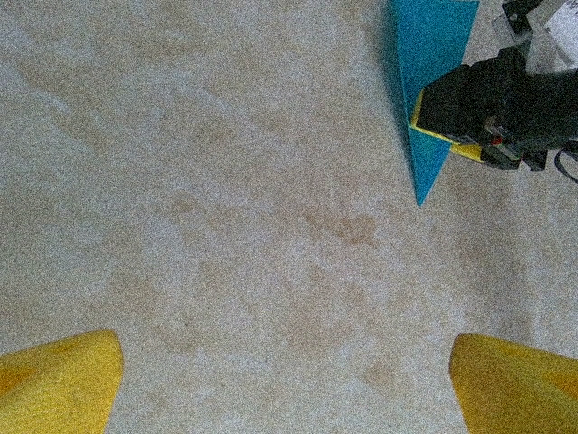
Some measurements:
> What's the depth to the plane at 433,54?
339 millimetres
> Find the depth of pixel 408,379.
303 millimetres
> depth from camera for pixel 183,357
199 millimetres
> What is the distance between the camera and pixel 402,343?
304 millimetres
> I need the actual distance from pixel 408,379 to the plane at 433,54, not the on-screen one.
300 millimetres
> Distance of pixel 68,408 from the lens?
74 millimetres
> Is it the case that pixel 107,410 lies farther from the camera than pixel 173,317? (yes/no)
No
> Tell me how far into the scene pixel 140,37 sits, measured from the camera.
207 millimetres
